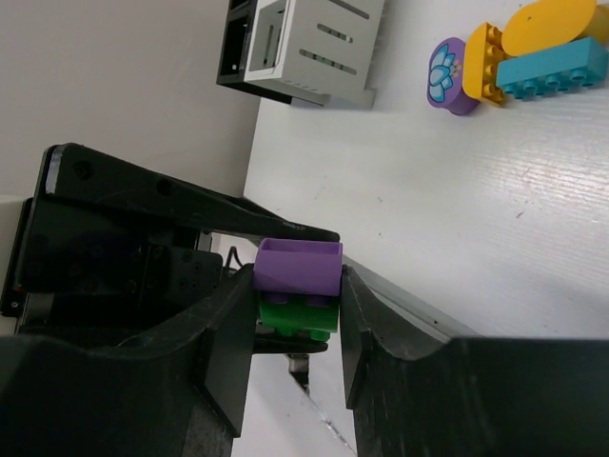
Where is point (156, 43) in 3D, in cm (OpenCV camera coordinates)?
(-27.8, -32.5, 65.9)

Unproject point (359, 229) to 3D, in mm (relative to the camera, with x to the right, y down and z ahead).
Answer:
(58, 5, 467)

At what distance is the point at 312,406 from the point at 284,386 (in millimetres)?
78

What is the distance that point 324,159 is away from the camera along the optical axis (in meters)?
0.539

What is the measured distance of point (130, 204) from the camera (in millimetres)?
156

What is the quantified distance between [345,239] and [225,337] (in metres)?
0.400

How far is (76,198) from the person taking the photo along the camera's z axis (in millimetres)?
145

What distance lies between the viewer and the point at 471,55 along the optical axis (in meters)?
0.314

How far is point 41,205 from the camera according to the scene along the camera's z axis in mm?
147

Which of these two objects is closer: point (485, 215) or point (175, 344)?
point (175, 344)

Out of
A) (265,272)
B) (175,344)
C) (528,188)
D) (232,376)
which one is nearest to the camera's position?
(175,344)

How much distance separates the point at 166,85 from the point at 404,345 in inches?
28.90

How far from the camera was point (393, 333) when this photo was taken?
0.265ft

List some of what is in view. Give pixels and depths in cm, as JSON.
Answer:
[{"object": "purple flower brick", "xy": [445, 76], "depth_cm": 33.4}, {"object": "orange brick", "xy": [483, 61], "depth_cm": 30.4}]

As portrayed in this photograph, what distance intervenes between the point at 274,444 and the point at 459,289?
17.09 inches

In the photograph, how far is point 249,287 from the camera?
12.6 cm

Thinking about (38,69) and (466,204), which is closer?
(466,204)

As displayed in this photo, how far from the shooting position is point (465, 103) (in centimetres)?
33.3
